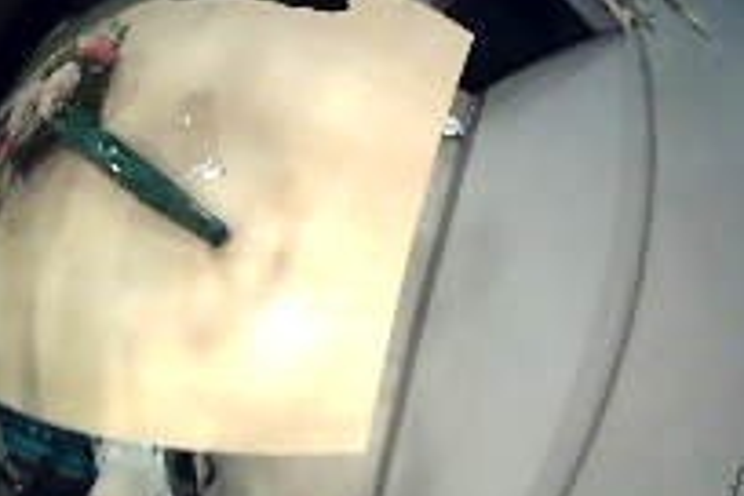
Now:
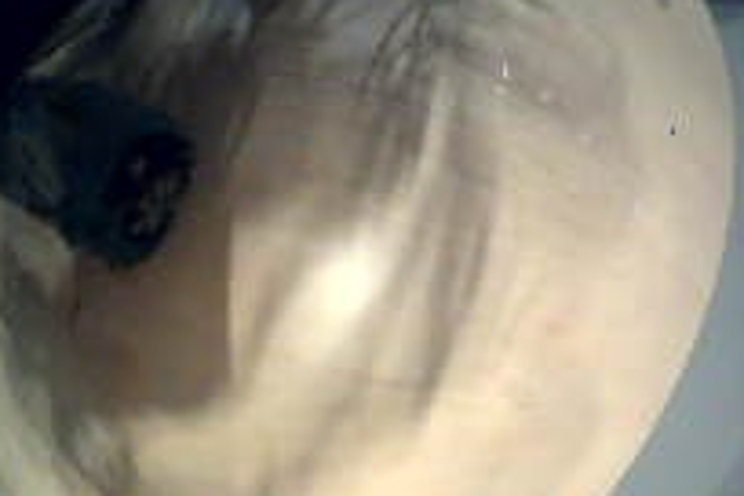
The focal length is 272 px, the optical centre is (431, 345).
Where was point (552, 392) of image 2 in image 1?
[306, 290]
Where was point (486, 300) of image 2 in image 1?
[280, 261]
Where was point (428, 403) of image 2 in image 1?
[267, 286]
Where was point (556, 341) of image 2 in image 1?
[303, 273]
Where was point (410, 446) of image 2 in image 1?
[263, 299]
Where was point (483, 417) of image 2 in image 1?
[283, 294]
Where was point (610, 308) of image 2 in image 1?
[323, 265]
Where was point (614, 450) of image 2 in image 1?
[361, 333]
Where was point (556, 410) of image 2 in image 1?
[310, 298]
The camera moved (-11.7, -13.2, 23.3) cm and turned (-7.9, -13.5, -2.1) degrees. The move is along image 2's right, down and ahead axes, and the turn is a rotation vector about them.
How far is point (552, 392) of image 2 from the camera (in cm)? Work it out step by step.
In image 1: (306, 290)
Lens distortion: too large to triangulate
Depth by eye ~ 9.2 cm
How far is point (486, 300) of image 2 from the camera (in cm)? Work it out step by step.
In image 1: (280, 261)
Lens distortion: too large to triangulate
Depth by eye ~ 6.8 cm
